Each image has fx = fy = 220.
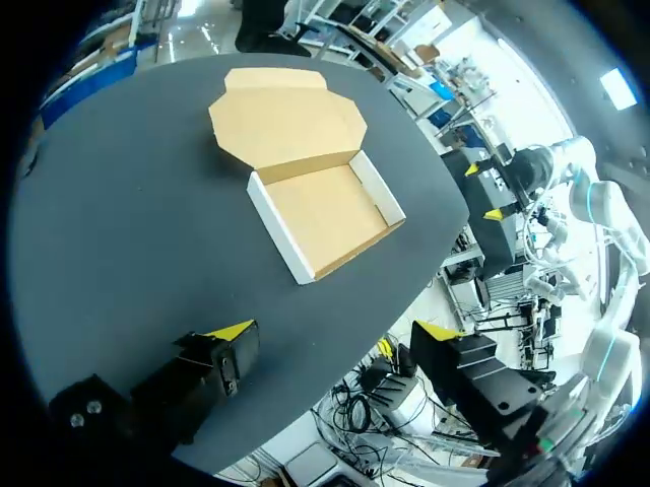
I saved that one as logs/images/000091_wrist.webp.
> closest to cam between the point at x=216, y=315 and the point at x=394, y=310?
point at x=216, y=315
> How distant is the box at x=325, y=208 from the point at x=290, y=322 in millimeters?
164
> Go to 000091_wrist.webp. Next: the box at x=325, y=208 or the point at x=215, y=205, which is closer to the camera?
point at x=215, y=205
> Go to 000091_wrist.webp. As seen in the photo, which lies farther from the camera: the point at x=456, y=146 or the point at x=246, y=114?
point at x=456, y=146
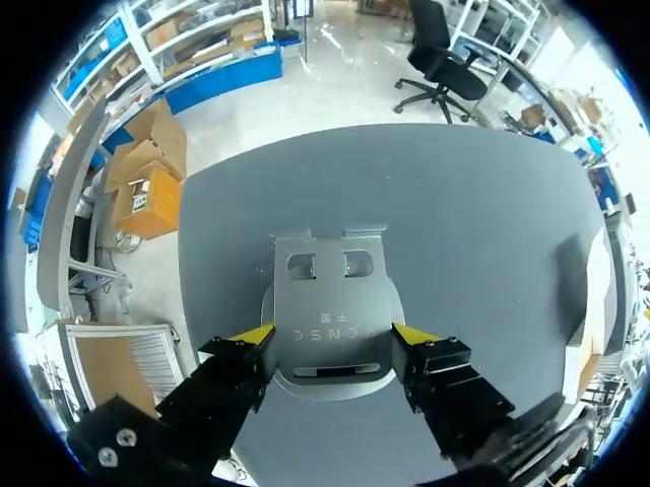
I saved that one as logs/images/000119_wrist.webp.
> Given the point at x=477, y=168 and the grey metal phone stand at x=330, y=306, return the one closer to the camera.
grey metal phone stand at x=330, y=306
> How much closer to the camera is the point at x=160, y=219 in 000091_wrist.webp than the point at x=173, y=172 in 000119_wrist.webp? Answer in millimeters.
762
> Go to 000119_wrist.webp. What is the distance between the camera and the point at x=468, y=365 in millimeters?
64
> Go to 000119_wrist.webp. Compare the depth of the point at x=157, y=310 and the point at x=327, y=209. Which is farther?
point at x=157, y=310
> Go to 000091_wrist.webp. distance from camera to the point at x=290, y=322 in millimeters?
233
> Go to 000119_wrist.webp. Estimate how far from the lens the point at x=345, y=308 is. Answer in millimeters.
108
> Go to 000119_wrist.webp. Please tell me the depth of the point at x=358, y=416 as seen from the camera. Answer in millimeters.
166
